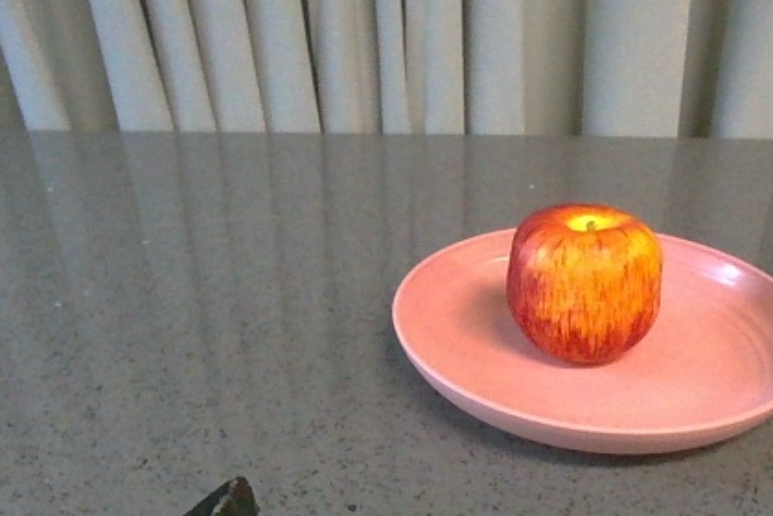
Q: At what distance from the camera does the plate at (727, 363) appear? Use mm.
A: Depth: 339 mm.
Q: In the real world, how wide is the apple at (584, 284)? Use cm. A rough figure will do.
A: Close to 7 cm.
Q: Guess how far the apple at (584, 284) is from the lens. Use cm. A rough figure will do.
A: I'd estimate 31 cm.
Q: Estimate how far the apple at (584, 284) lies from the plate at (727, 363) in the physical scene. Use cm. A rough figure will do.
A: It's about 9 cm.
